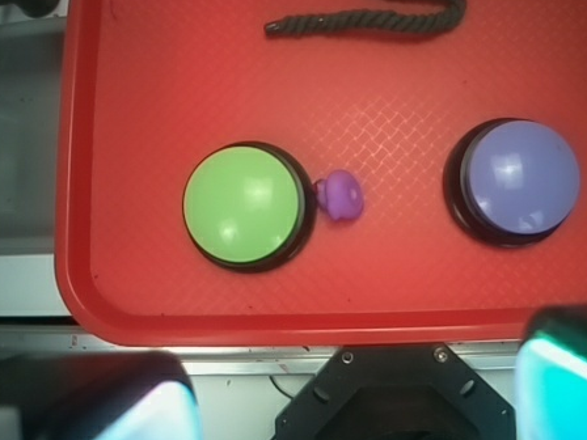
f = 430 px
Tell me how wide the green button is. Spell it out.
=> Seven centimetres
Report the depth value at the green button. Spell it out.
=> Twenty-six centimetres
